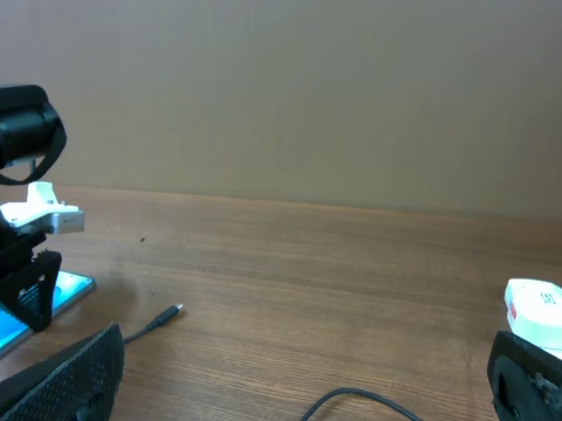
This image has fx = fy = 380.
<question>Along the viewing direction, how far away is the white socket near (555, 316), in m? A rough figure will do.</question>
<answer>Roughly 0.29 m from the viewpoint.</answer>
<question>Which is farther away in this picture, the spot at (2, 263) or the spot at (316, 63)?</question>
<answer>The farther one is the spot at (316, 63).</answer>
<question>In this image, which is closer: the spot at (378, 391) or the spot at (519, 193)?</question>
<answer>That's the spot at (378, 391).</answer>
